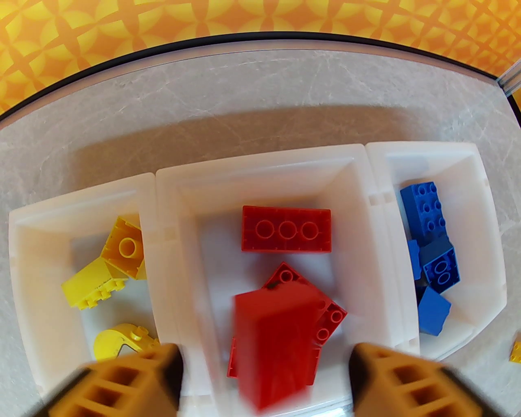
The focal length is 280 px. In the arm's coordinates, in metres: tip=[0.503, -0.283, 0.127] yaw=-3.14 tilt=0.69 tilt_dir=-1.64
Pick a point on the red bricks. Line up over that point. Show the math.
Red bricks: pixel (285, 230)
Where the gripper would land: (235, 310)
Gap right in the picture: about 0.034 m
Gap up in the picture: about 0.058 m
Picture right, in the arm's axes = (cos(yaw), sin(yaw)) = (cos(-3.14), sin(-3.14)) = (-1.000, -0.002)
Picture up, in the arm's axes = (-sin(yaw), cos(yaw)) = (0.002, -1.000)
Move = gap right * picture right + gap up * picture up = 0.034 * (-1.000, -0.002) + 0.058 * (0.002, -1.000) = (-0.034, -0.058) m
Target = tip + move = (0.503, -0.283) + (-0.034, -0.058) = (0.469, -0.341) m
Distance to move = sqrt((-0.034)^2 + (-0.058)^2) = 0.067 m
Lined up to begin with (within 0.02 m)? 0.067 >= 0.02, so no
